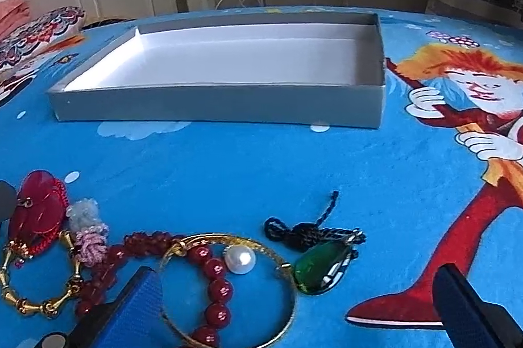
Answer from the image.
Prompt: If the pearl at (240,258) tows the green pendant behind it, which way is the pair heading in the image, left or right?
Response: left

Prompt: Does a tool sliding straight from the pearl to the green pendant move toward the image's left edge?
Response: no

